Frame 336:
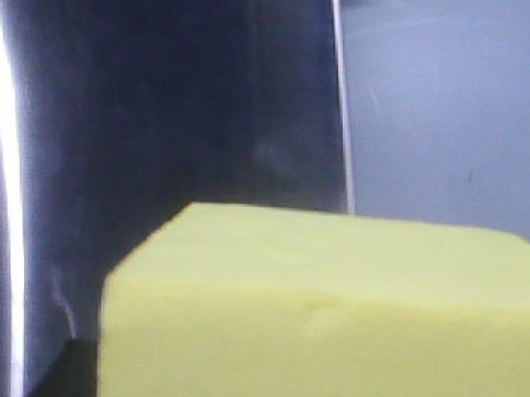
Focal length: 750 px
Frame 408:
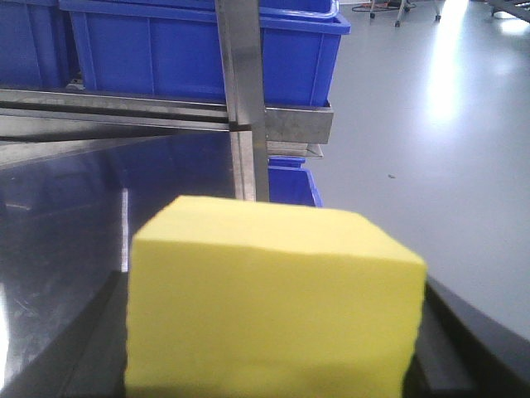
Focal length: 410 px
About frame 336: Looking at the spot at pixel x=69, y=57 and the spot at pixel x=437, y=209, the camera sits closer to the spot at pixel x=69, y=57.
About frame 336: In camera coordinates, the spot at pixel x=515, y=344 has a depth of 8 centimetres.
